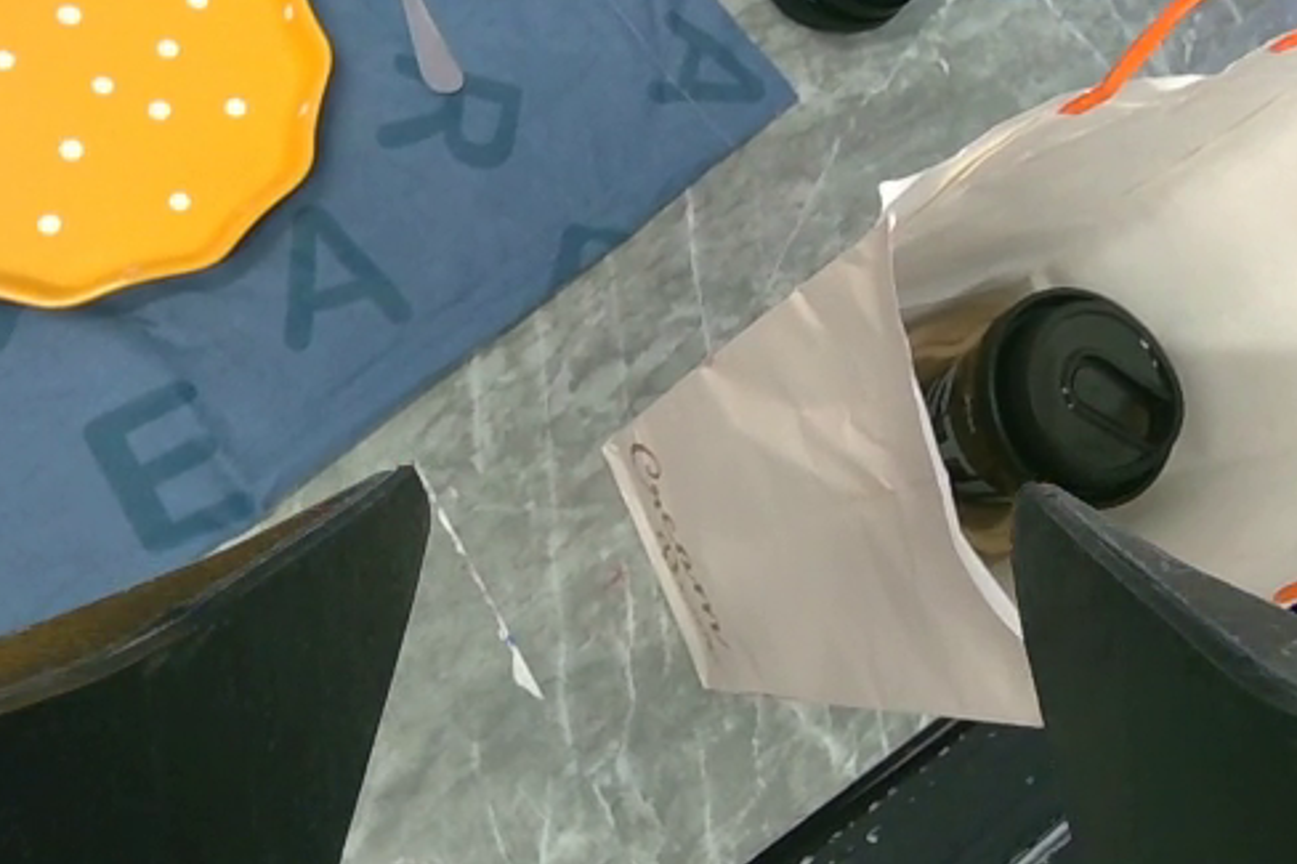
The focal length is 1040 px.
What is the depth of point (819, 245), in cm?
51.0
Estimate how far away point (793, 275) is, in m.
0.501
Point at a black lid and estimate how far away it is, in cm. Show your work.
Location: (1088, 402)
Edges: (994, 350), (1174, 440)
Size in pixels = √((1174 − 994)² + (440 − 350)²) = 201 px
Actual size ≈ 8.1 cm
Depth = focal length × actual size ÷ size in pixels = 1040 × 8.1 ÷ 201 = 41.9 cm
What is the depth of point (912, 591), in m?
0.251
